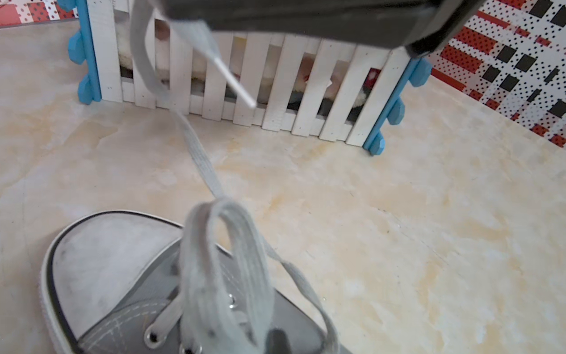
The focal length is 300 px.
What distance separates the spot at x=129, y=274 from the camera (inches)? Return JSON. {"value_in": 5.4}
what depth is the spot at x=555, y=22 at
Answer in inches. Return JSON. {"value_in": 19.0}
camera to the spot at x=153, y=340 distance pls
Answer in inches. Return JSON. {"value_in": 4.9}
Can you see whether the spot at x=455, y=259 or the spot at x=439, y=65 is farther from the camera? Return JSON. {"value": "spot at x=439, y=65"}
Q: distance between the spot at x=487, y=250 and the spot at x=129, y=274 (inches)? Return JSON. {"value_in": 11.5}
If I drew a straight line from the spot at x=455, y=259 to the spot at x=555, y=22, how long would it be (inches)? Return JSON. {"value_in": 17.3}
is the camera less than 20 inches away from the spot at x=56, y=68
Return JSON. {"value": true}
